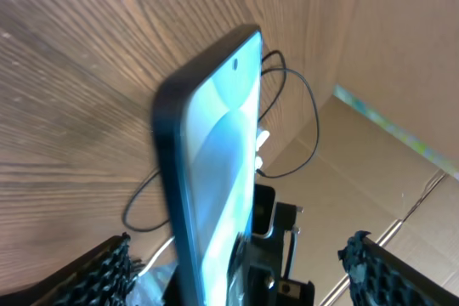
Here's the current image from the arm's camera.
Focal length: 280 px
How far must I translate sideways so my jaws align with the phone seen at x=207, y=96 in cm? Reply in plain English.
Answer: I'd say 0.4 cm left.
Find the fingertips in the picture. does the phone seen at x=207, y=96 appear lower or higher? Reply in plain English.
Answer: The phone seen at x=207, y=96 is higher in the picture.
